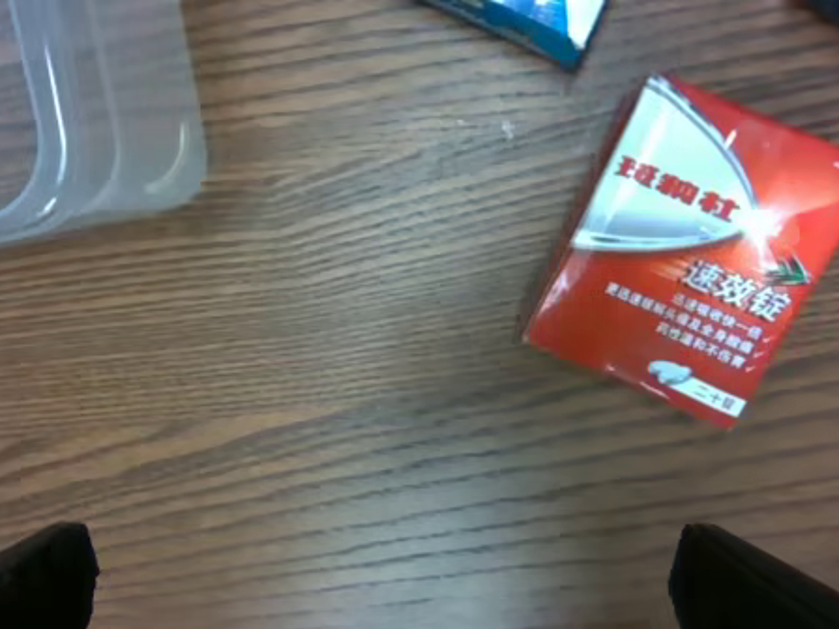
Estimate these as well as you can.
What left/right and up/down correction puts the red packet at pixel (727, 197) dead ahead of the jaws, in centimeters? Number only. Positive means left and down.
(-10.2, -3.5)
